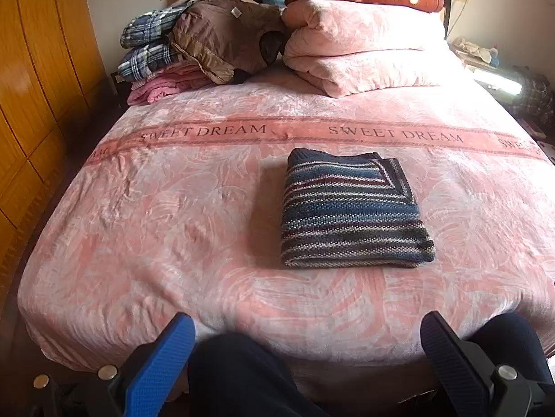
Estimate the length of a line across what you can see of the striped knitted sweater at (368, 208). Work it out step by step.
Physical size ≈ 24.1 cm
Endpoints: (283, 208), (417, 208)
Apparent size = 417 − 283 = 134 px
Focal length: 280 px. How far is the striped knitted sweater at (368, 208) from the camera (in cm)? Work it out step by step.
Distance from the camera = focal length × physical size ÷ apparent size = 280 × 24.1 ÷ 134 = 50.4 cm
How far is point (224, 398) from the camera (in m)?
0.282
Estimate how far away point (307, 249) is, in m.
0.434
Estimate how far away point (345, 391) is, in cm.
50.3
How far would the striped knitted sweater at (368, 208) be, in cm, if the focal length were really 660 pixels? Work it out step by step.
Distance from the camera = focal length × physical size ÷ apparent size = 660 × 24.1 ÷ 134 = 118.7 cm
